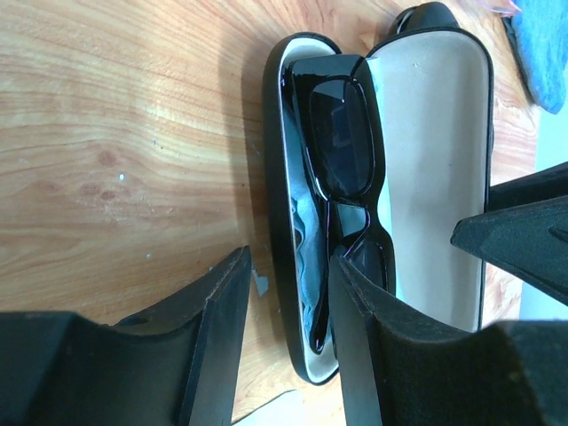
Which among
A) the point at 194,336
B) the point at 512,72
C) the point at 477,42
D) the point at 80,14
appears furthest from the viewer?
the point at 512,72

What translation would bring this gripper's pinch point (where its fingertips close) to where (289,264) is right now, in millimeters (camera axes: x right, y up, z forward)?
(1, -2, -4)

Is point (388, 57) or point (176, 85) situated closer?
point (176, 85)

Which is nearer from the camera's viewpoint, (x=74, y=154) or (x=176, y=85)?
(x=74, y=154)

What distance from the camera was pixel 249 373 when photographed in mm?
163

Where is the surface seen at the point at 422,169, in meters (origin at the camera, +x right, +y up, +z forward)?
(0.065, 0.023, 0.170)

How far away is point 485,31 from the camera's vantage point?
348 mm

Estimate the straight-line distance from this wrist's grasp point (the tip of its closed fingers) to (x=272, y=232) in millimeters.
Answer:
13

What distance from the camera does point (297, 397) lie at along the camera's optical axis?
7.50 inches

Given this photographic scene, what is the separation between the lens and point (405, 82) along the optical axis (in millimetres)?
163

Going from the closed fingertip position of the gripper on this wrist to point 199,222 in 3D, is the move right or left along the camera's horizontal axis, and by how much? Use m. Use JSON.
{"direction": "left", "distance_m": 0.035}

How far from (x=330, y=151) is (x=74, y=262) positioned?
0.102 metres

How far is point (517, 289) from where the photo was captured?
593mm

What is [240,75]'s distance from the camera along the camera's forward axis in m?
0.143

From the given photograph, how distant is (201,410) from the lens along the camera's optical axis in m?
0.077

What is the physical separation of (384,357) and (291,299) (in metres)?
0.091

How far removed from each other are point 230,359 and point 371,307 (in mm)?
49

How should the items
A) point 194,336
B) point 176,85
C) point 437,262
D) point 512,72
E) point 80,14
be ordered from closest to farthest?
point 194,336
point 80,14
point 176,85
point 437,262
point 512,72

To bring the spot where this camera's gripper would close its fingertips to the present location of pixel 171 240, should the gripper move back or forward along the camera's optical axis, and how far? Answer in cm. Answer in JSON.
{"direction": "back", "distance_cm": 2.1}

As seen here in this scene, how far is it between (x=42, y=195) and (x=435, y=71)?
6.40 inches

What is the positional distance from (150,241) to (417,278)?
13.4cm

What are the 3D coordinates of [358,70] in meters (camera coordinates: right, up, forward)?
(0.030, 0.063, 0.149)

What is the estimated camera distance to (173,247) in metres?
0.129

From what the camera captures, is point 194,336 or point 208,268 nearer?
point 194,336

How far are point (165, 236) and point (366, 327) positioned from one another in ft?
0.270

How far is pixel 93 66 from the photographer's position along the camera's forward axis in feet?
0.341

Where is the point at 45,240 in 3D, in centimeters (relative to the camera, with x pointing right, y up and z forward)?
(-7.1, -0.7, 10.0)
